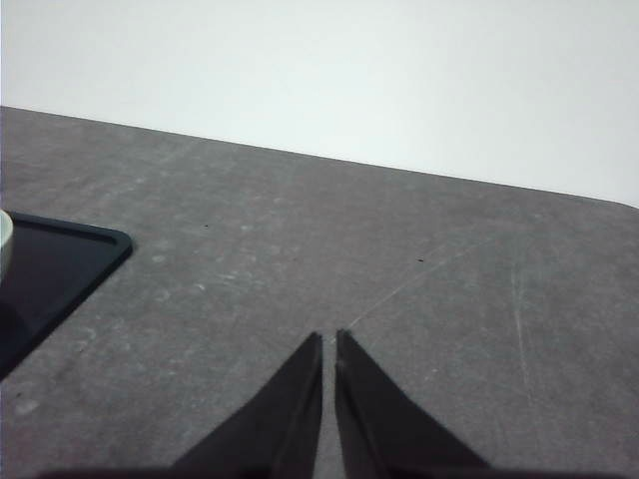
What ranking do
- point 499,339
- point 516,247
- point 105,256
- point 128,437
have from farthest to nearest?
point 516,247 > point 105,256 > point 499,339 > point 128,437

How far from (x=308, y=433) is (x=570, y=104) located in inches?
26.80

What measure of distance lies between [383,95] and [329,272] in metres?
0.351

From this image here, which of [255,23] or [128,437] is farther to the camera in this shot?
[255,23]

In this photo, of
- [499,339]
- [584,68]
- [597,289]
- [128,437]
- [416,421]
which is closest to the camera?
[416,421]

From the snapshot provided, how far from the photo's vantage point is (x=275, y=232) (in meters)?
0.480

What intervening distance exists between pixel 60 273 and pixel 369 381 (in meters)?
0.347

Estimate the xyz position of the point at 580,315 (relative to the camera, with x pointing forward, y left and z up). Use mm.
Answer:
(413, -229, -71)

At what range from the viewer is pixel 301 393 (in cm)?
8.9

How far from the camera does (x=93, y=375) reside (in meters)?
0.282

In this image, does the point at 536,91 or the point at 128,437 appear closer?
the point at 128,437

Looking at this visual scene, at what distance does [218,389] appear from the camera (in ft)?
0.936

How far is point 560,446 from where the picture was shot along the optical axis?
0.281 meters

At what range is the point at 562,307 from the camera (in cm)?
42.1

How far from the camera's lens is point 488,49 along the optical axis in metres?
0.618

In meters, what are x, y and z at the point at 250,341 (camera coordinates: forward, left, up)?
(0.327, 0.057, -0.075)

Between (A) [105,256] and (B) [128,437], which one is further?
(A) [105,256]

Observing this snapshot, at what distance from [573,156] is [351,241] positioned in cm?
40.0

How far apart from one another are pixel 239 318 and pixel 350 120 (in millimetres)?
430

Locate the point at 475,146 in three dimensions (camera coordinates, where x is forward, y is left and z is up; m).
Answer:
(0.679, -0.221, 0.138)

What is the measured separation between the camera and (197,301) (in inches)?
14.12

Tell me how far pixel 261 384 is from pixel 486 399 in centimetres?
15.2

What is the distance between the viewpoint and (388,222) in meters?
0.539
